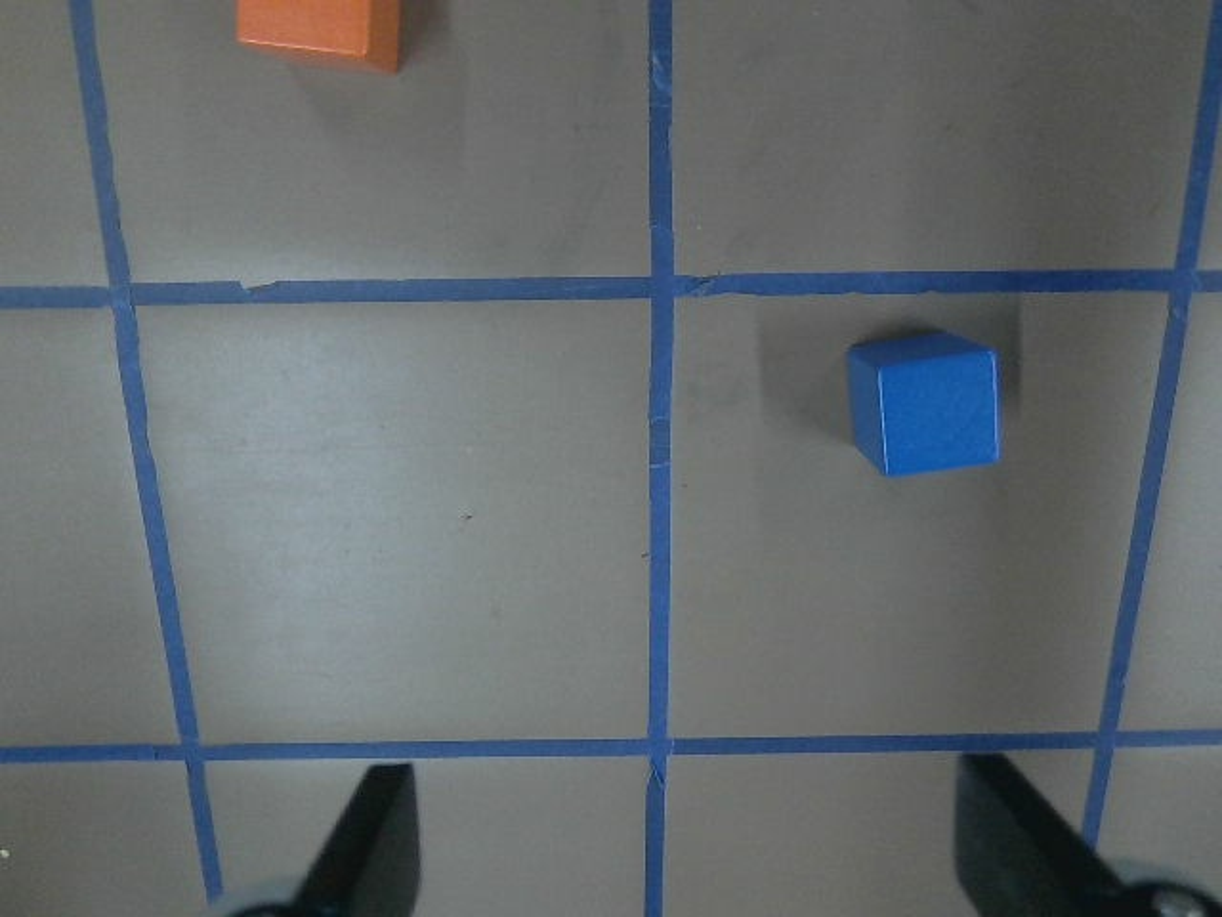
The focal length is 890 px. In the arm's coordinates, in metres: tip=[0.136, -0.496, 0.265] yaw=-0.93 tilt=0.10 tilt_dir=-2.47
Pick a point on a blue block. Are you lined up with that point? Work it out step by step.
Blue block: pixel (927, 392)
Where the gripper would land: (638, 459)
Error right in the picture ~ 0.118 m
Error up in the picture ~ 0.037 m
Picture right, in the arm's axes = (cos(yaw), sin(yaw)) = (cos(-0.93), sin(-0.93)) = (0.598, -0.802)
Picture up, in the arm's axes = (-sin(yaw), cos(yaw)) = (0.802, 0.598)
Move = error right * picture right + error up * picture up = 0.118 * (0.598, -0.802) + 0.037 * (0.802, 0.598) = (0.100, -0.073) m
New position = tip + move = (0.136, -0.496) + (0.100, -0.073) = (0.236, -0.569) m
Distance to move = sqrt(0.100**2 + (-0.073)**2) = 0.124 m
Lined up (within 0.02 m)? 0.124 >= 0.02, so no
